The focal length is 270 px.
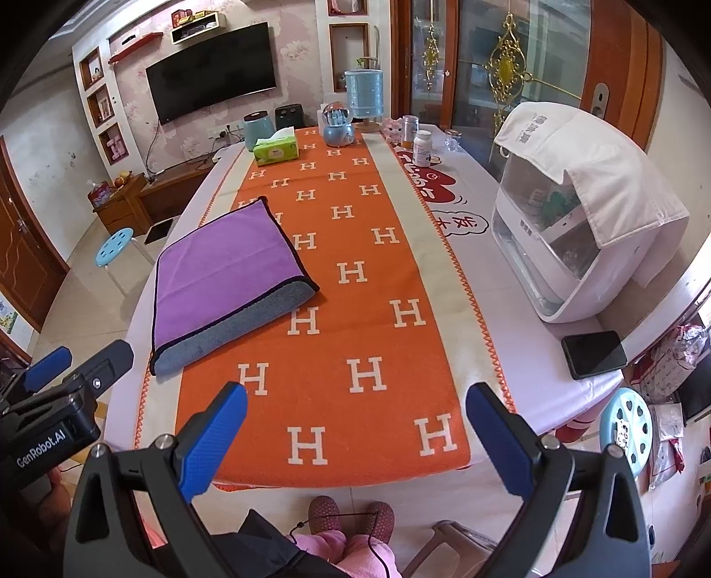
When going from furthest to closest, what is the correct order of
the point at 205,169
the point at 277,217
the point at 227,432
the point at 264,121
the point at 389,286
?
the point at 205,169 → the point at 264,121 → the point at 277,217 → the point at 389,286 → the point at 227,432

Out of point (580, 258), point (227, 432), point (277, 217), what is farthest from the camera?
point (277, 217)

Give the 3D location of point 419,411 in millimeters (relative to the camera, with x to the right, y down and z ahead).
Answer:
(75, 125, 300)

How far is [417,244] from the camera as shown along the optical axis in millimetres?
472

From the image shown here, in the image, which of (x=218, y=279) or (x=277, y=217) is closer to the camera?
(x=218, y=279)

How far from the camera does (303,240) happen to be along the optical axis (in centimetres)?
49.1

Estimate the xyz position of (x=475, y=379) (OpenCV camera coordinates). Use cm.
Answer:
(15.3, 9.5, 31.9)

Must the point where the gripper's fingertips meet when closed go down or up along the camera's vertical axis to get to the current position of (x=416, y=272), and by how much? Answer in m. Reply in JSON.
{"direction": "up", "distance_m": 0.091}

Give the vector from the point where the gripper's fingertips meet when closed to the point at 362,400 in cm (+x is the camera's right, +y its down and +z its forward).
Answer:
(0.6, 7.6, 18.3)

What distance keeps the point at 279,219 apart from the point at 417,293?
330mm

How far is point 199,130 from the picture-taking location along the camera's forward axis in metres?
1.748

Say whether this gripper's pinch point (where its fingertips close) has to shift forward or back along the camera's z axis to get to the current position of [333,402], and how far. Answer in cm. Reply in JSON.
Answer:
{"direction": "forward", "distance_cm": 18.2}

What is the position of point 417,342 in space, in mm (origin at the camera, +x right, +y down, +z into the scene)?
(81, 49, 356)

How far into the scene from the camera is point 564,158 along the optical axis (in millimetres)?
225

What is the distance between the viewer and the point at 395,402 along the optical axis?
1.013ft

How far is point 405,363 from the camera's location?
1.111 ft

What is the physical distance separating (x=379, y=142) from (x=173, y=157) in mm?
2276

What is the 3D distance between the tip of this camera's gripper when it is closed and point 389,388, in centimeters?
20.5

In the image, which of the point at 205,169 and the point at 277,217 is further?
the point at 205,169

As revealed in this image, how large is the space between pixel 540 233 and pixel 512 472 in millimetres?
366

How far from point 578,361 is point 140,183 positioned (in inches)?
117.61

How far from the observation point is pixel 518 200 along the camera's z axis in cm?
36.7

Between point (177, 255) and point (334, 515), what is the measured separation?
0.919 meters

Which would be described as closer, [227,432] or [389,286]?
[227,432]

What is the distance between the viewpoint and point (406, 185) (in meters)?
0.606

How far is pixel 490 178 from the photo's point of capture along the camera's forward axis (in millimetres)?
651

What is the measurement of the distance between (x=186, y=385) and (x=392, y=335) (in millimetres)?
303
